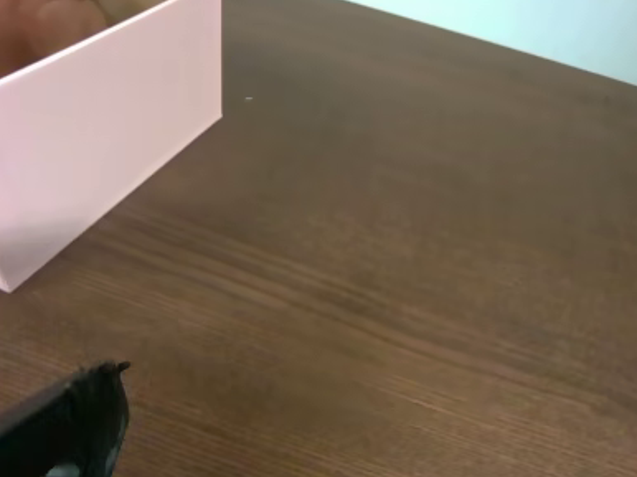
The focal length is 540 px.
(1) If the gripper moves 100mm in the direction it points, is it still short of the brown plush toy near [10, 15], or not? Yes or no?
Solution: yes
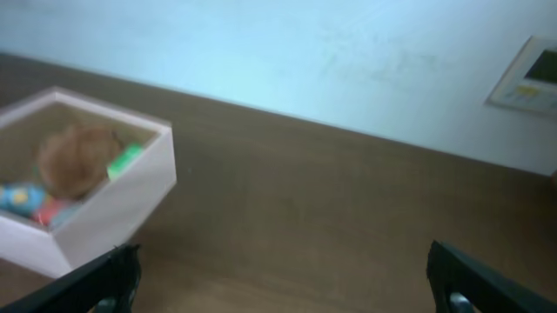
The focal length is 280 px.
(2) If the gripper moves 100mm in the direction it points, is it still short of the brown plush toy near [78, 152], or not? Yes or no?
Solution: yes
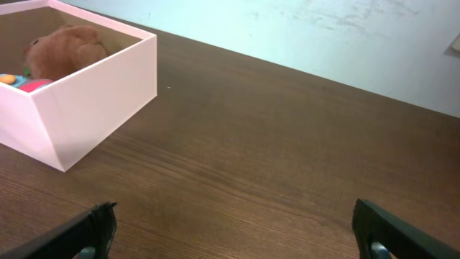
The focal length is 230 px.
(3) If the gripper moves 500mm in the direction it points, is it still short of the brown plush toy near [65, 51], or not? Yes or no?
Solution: no
